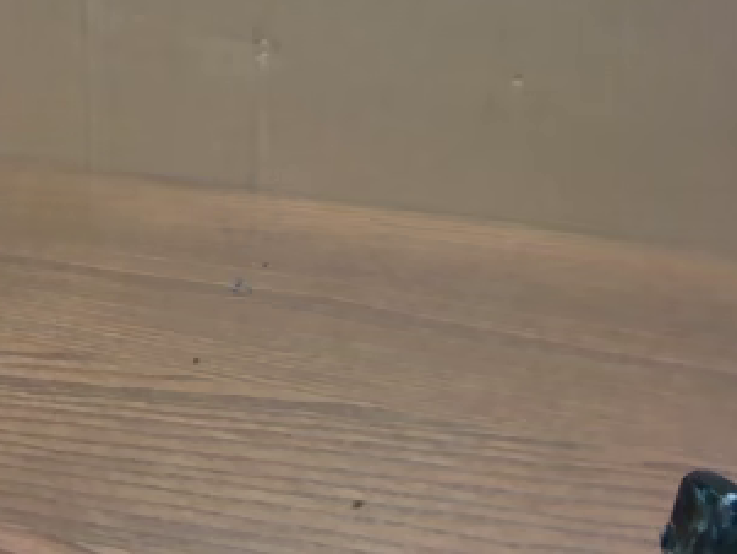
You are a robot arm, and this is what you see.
Of the point at (576, 20) and the point at (304, 516), the one in front from the camera's view is the point at (304, 516).
As the crow flies, the point at (351, 140) to the point at (304, 516) is 343mm.
The camera depth at the point at (456, 170) is 618mm.
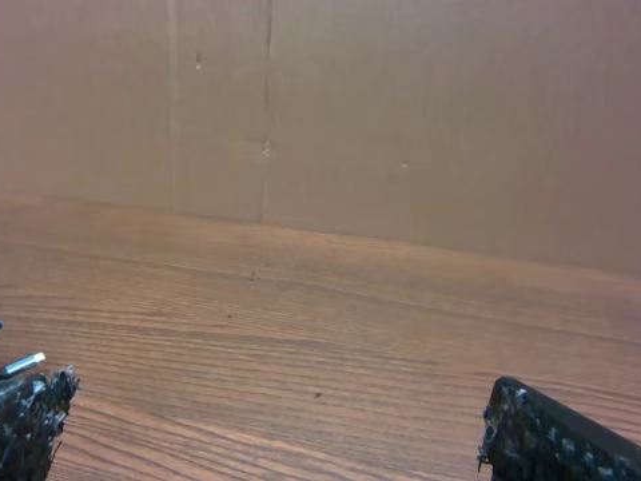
Of the point at (16, 446) and the point at (534, 136), the one in front from the camera's view is the point at (16, 446).
As the crow flies, the point at (602, 124) to the point at (298, 373) is 463mm.
The camera depth at the point at (602, 124) is 541mm.
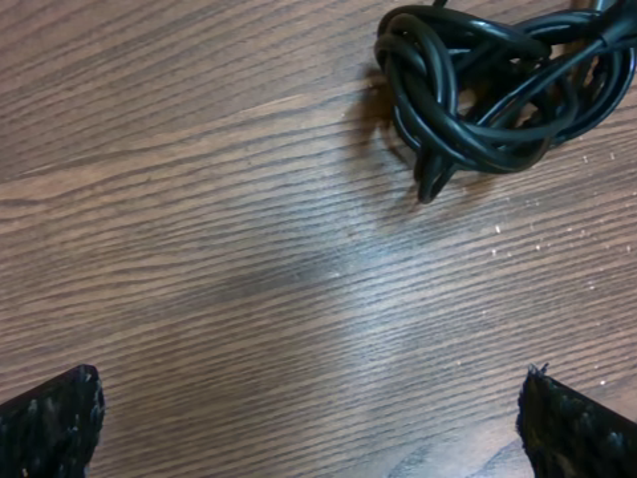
As the crow flies, the point at (194, 243) to the point at (611, 307) is 187mm.
The camera depth at the point at (528, 294) is 191mm.
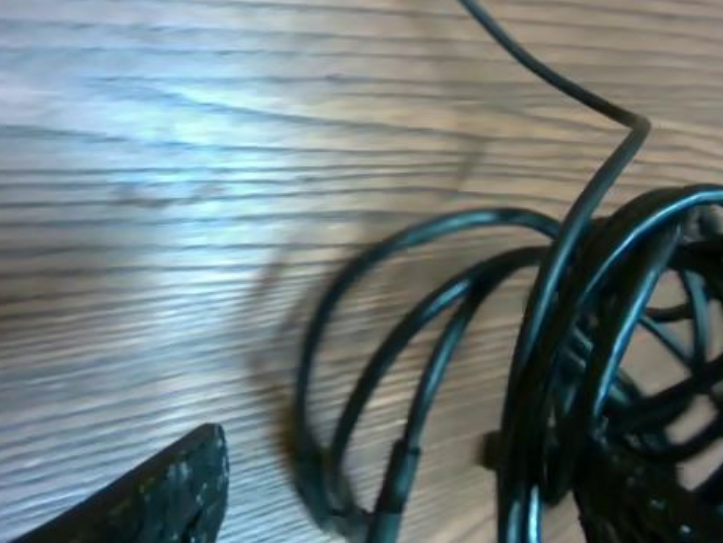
As the crow flies, the point at (90, 25) to the point at (482, 515) is 217mm.
The camera depth at the point at (441, 196) is 192mm.
